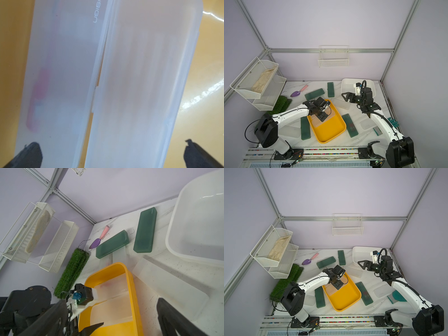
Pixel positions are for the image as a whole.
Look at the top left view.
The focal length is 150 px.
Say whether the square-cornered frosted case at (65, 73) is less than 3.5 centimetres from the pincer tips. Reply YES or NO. NO
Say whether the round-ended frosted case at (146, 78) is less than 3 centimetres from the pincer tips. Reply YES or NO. NO
